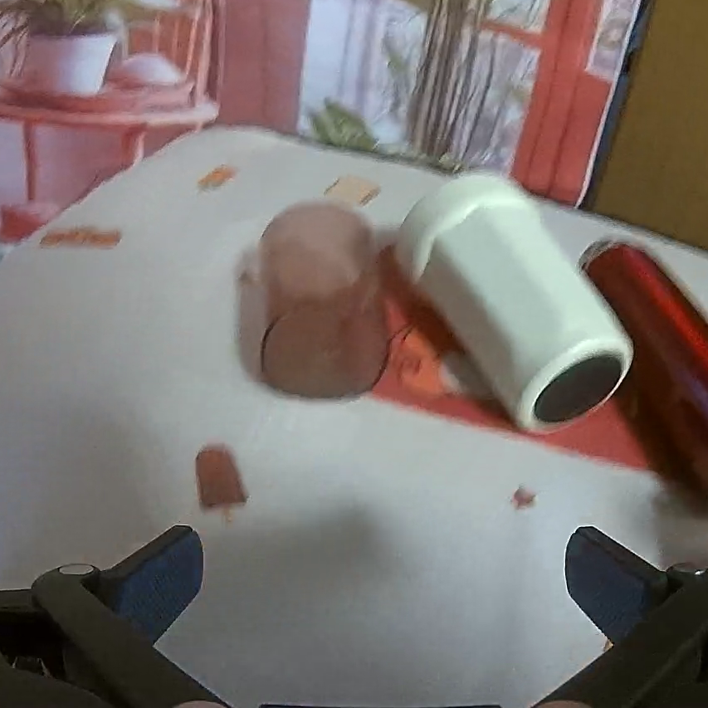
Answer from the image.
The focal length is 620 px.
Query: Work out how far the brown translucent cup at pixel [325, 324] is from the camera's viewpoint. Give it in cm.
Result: 28.9 centimetres
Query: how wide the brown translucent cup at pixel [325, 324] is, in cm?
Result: 5.7 centimetres
